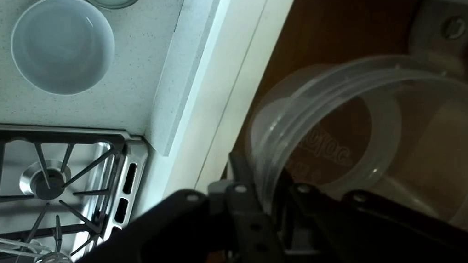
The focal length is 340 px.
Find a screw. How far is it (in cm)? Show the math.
Location: (454, 28)
Edges: (451, 17), (455, 38)
Span in the image = sqrt((455 - 451)^2 + (38 - 17)^2) = 21 px
Physical span: about 1.4 cm
Depth = focal length * physical span / span in the image = 340 * 1.4 / 21 = 22.7 cm
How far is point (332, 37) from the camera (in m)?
0.210
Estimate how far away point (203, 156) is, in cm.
23.3
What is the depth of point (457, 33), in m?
0.221
